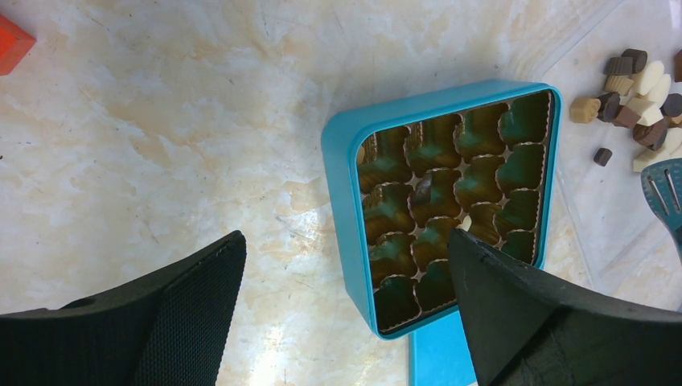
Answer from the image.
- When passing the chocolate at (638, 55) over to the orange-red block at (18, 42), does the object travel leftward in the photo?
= yes
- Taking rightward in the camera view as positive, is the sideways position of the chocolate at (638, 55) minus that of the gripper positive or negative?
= positive
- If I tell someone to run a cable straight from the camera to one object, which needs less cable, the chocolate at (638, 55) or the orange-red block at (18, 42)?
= the orange-red block
